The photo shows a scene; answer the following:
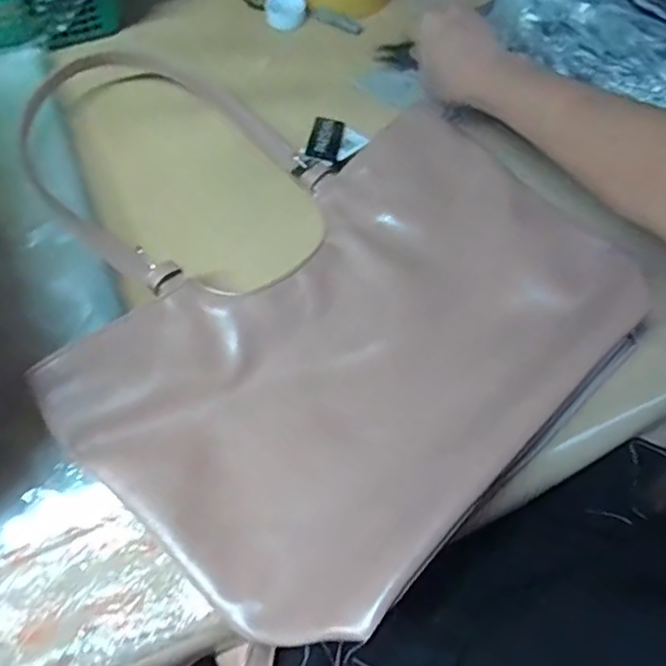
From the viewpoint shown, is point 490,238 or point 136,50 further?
point 136,50

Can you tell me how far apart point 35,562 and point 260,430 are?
6.24 inches

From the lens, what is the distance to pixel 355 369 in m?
0.455

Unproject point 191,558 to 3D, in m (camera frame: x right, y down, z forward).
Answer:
(-0.085, 0.134, 0.375)

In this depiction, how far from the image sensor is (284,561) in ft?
1.230

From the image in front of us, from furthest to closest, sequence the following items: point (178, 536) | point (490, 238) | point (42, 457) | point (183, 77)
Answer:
1. point (183, 77)
2. point (490, 238)
3. point (42, 457)
4. point (178, 536)

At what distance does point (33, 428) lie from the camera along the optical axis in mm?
441

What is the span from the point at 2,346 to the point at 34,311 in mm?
36

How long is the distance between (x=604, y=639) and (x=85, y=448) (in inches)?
12.10

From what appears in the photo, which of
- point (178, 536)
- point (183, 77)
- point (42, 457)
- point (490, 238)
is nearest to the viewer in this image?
point (178, 536)

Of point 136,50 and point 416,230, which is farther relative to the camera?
point 136,50

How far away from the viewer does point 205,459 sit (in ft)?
1.336

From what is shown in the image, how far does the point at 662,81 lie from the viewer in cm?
50.3

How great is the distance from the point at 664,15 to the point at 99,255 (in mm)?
580

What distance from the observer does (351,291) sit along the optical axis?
1.610ft

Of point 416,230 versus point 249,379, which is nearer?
point 249,379

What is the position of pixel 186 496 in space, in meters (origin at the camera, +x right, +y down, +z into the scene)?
(-0.092, 0.102, 0.393)

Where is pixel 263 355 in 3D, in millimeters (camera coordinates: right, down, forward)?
(-49, 16, 445)

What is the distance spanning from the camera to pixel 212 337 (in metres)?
0.441

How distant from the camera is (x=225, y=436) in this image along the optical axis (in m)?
0.415

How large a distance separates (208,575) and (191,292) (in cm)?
19.3

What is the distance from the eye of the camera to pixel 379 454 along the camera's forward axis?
422mm

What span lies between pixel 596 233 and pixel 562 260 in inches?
1.39
